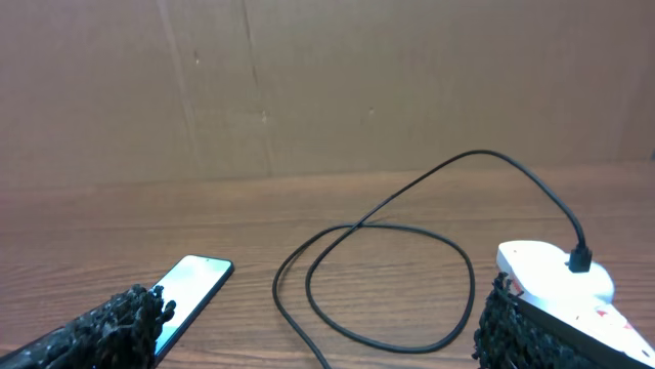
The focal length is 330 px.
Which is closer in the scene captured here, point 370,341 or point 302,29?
point 370,341

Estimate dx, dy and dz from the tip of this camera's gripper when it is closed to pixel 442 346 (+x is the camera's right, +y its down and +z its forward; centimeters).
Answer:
(10.3, 10.8, 19.3)

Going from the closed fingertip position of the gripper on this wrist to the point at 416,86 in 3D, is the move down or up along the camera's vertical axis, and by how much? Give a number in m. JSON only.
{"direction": "up", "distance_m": 0.195}

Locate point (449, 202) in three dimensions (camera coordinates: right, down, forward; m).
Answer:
(0.189, 0.029, 0.500)

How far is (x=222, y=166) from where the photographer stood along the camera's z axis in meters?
0.652

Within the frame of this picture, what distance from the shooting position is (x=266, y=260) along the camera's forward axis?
1.373 feet

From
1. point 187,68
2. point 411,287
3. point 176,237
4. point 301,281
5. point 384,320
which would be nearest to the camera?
point 384,320

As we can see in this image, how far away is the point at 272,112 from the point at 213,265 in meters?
0.298

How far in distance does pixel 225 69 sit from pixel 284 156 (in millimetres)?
183

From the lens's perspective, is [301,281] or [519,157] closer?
[301,281]

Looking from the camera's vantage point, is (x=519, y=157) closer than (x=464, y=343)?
No

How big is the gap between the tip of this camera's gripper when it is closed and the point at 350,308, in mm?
260

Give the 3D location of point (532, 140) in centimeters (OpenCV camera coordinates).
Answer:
(36.0, -7.3, 57.1)

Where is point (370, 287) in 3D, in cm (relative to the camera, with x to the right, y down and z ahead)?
(5.0, 11.3, 36.0)

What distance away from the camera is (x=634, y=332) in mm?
259

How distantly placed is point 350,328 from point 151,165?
54.1 cm

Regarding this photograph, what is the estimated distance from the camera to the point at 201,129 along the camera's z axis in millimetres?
623

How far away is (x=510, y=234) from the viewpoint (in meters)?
0.417

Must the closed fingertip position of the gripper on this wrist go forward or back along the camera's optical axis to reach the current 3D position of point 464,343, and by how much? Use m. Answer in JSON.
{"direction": "forward", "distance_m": 0.193}

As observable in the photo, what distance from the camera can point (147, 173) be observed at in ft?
2.217

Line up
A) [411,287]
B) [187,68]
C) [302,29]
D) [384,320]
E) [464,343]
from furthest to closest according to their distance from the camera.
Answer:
[187,68] > [302,29] > [411,287] > [384,320] > [464,343]

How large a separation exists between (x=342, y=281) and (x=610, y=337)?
0.232m

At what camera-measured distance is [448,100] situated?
555 mm

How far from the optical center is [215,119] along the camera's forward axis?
0.611 m

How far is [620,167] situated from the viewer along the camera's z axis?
21.64 inches

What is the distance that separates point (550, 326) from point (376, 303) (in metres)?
0.285

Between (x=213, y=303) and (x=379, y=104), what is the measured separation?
0.401 meters
